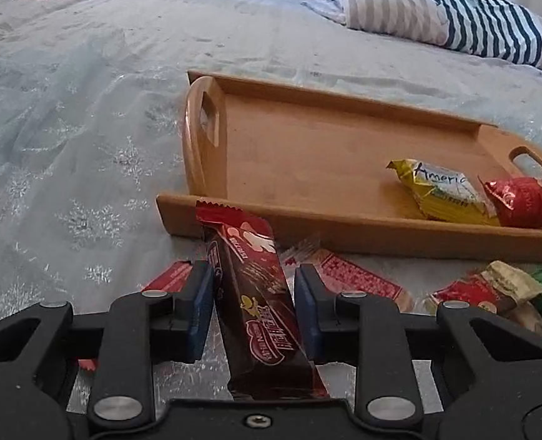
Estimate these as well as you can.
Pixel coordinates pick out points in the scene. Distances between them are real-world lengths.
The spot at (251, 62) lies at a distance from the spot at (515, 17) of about 118.5 centimetres.
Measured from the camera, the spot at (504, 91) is 89.7 centimetres away.
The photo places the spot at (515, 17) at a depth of 131.5 centimetres.
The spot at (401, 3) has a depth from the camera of 116.6 centimetres.
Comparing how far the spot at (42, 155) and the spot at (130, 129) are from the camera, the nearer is the spot at (42, 155).
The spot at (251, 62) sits 63.2 centimetres from the camera.
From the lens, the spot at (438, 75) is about 86.6 centimetres away.
